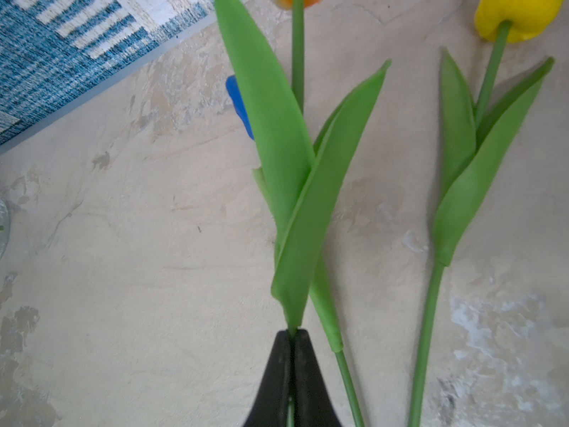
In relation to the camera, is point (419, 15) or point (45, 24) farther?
point (45, 24)

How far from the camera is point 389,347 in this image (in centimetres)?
13.6

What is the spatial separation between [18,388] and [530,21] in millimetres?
461

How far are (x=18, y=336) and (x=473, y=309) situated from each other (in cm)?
38.9

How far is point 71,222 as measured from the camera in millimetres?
241

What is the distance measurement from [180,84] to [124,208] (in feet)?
0.374

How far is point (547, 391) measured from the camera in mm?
112

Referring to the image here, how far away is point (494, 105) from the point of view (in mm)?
129

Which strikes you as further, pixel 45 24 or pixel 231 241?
pixel 45 24

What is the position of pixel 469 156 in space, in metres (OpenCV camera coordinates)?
(0.095, -0.028, 0.120)

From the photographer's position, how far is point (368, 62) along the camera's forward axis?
159 millimetres

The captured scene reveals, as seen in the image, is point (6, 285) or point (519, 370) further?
point (6, 285)

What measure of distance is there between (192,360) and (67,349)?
0.136m

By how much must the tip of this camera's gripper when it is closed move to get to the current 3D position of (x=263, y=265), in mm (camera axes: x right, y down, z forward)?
(-16, -16, 73)

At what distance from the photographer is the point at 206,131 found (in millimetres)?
198

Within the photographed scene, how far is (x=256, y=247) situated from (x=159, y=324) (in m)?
0.099

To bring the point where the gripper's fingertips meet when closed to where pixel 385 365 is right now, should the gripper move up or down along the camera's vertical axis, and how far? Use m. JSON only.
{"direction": "down", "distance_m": 0.031}

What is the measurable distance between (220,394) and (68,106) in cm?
34.7

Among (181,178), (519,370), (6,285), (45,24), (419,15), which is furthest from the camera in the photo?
(6,285)

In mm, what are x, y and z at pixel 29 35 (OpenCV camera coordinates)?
(-235, -154, 228)

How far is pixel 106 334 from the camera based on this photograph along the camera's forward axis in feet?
0.685

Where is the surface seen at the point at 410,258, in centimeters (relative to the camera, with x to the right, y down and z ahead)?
(7.3, 2.5, 13.7)

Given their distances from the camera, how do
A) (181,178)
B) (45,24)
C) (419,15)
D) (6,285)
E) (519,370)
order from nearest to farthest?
(519,370) < (419,15) < (181,178) < (45,24) < (6,285)

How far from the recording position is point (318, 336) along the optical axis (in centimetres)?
15.0

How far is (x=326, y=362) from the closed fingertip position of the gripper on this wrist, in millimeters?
67

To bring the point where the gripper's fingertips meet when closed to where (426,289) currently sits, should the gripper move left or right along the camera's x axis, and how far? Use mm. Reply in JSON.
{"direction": "right", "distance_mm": 78}

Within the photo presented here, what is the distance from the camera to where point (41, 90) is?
0.280 meters
